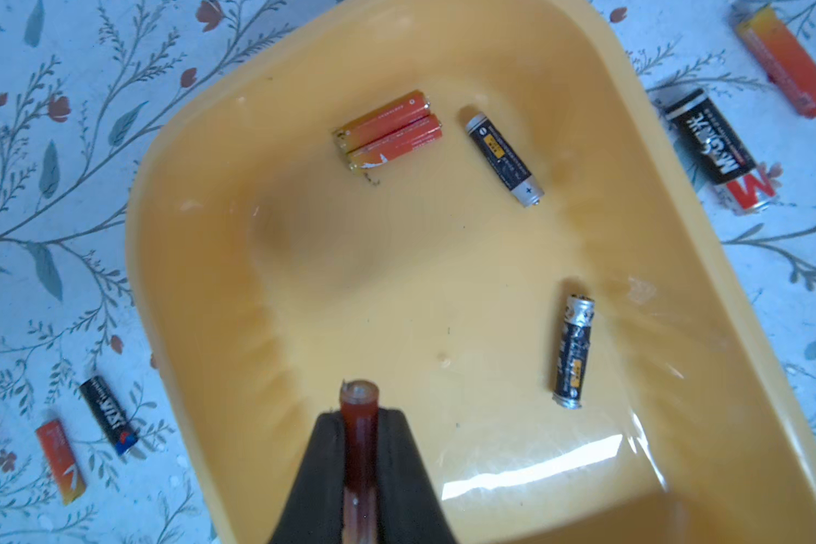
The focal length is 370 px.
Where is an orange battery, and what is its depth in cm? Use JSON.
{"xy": [418, 132], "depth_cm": 16.2}
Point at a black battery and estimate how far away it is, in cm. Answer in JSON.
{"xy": [574, 345], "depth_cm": 15.0}
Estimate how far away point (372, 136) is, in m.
0.167
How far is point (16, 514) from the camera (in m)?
0.222
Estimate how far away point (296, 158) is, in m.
0.178
